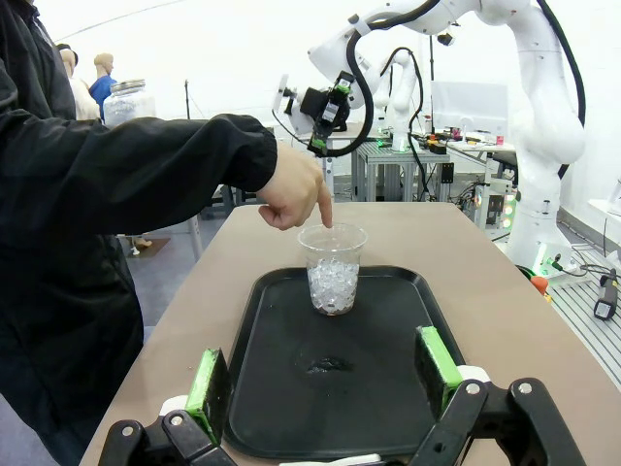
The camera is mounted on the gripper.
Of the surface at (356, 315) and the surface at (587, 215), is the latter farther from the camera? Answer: yes
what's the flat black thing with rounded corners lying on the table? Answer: a tray
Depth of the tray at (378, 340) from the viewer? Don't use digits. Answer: seventeen inches
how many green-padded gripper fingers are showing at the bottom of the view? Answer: two
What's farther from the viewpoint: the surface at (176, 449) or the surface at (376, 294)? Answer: the surface at (376, 294)
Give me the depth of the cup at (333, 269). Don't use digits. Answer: seventeen inches
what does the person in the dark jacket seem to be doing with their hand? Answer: pointing at or touching a clear cup
